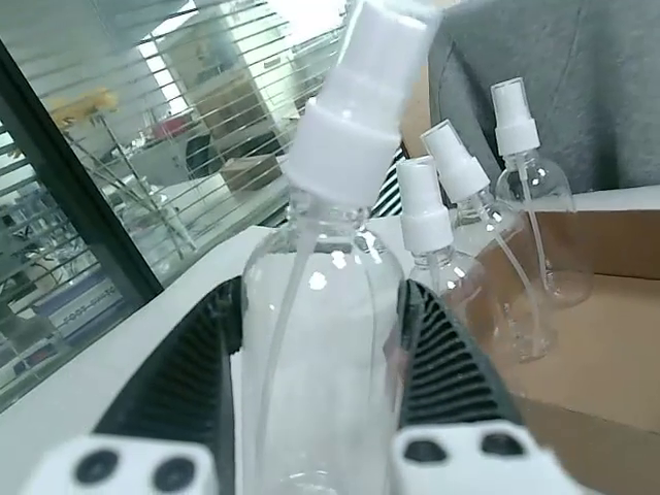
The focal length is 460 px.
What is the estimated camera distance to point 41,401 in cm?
60.0

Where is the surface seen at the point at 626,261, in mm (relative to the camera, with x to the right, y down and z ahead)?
(200, 9, 325)

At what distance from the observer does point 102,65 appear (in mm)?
888

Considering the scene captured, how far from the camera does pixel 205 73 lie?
102.5cm

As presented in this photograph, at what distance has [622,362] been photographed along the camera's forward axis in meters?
0.278

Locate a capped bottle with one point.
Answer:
[315, 340]

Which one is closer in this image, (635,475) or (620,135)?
(635,475)

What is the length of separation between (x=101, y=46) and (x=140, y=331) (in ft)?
1.847

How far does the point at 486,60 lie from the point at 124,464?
475 mm

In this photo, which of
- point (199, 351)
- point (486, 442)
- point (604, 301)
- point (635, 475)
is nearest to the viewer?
point (486, 442)

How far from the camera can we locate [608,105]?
0.385 m

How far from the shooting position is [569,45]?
386mm

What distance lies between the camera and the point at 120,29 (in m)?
0.903

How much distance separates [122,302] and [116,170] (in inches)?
10.23

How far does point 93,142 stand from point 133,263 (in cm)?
24.9

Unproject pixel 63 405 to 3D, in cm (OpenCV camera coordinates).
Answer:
(-33.1, 19.0, 55.9)

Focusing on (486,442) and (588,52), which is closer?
(486,442)

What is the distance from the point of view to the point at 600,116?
39.6 centimetres
